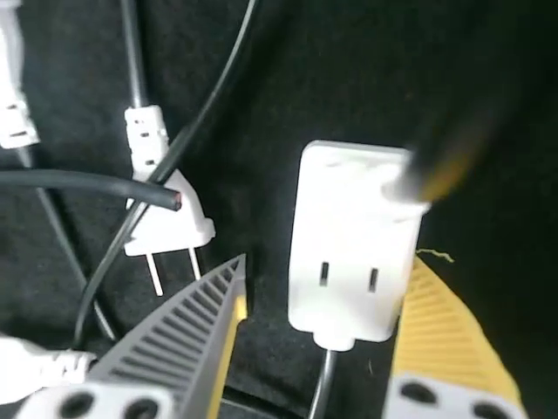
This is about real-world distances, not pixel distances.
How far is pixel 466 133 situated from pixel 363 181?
34 mm

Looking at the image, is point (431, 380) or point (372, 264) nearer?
point (431, 380)

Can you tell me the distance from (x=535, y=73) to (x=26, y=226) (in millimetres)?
150

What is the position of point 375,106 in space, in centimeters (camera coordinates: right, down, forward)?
(2.8, -2.6, 10.5)

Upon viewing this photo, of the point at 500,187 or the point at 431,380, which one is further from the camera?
the point at 500,187

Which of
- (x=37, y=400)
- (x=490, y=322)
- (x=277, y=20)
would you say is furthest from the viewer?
(x=490, y=322)

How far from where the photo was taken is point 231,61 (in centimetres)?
10.0

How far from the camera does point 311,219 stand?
100mm

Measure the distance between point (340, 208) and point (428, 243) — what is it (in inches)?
1.39

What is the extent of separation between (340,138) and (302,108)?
0.013 m

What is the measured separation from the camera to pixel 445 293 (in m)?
0.099

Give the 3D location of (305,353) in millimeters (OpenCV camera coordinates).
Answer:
(12, 49, 130)

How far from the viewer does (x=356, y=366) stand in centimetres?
13.0

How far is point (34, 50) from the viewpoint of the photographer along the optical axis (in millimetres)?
107

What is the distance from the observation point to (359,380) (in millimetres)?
131

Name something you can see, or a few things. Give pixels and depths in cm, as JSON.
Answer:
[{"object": "white outlet socket", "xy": [349, 244], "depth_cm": 10.1}, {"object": "loose two-prong plug", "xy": [166, 222], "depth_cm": 10.9}]

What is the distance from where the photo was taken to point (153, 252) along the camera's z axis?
11.2cm

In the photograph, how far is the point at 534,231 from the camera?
0.113 metres
